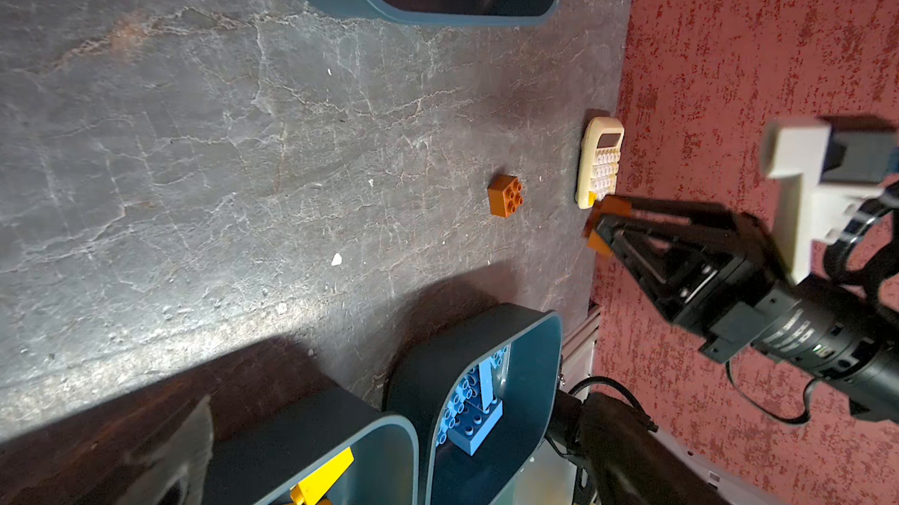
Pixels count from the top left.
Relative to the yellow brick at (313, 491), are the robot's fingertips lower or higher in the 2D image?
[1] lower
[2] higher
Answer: 2
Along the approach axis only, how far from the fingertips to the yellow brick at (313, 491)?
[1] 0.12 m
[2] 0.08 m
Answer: 2
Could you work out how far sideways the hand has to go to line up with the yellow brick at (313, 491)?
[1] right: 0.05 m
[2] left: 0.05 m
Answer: 2
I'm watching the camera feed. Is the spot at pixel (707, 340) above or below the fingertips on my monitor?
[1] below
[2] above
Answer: 2
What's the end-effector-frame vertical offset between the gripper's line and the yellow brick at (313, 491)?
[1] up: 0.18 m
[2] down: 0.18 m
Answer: 2
